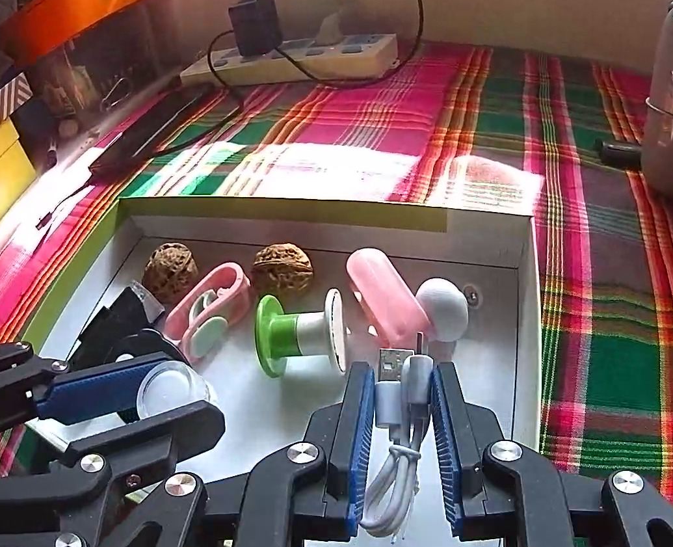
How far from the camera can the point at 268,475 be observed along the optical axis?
0.242 feet

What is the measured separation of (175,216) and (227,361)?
0.325ft

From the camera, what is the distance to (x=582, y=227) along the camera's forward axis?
18.9 centimetres

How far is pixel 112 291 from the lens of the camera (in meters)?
0.225

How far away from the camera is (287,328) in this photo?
0.151 m

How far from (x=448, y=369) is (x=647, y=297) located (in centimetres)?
12.7

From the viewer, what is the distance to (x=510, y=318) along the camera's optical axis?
0.532 ft

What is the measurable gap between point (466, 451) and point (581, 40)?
0.461 meters

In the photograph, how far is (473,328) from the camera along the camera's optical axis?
6.43 inches

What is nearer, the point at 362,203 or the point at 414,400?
the point at 414,400

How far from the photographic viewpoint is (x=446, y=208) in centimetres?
16.5

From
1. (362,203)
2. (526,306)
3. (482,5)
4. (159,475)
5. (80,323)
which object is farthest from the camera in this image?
(482,5)

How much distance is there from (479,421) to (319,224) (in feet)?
0.428

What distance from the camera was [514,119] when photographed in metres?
0.271

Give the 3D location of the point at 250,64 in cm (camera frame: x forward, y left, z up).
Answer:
(38.7, 10.1, 22.5)

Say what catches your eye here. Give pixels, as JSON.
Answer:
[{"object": "coiled white usb cable", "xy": [399, 447]}]

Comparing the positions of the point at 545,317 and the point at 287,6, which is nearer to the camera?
the point at 545,317

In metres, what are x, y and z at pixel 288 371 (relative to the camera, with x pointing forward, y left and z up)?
(0.169, 0.021, -0.042)
